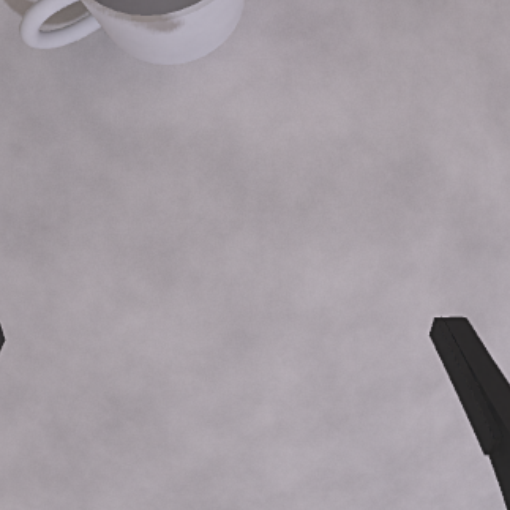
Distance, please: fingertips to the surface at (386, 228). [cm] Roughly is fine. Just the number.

20

